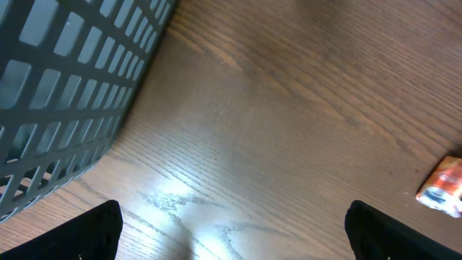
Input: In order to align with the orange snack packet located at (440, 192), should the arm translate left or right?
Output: Right.
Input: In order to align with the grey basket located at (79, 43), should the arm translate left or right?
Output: Left.
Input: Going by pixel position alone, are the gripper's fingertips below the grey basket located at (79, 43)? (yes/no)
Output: Yes.
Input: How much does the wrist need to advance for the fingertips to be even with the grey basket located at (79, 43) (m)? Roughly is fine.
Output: Approximately 0.09 metres.
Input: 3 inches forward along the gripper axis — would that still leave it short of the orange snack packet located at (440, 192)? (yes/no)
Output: Yes.
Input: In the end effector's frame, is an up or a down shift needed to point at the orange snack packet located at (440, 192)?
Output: Down.
